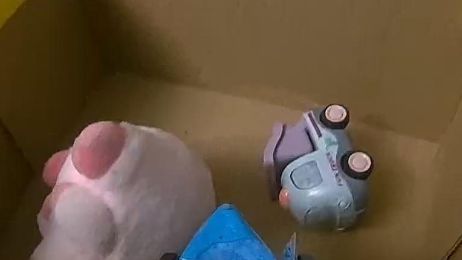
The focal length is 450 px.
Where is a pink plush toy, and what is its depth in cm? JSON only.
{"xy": [130, 193], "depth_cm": 16.8}
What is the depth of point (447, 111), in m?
0.234
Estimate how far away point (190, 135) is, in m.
0.277
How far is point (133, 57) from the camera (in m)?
0.293
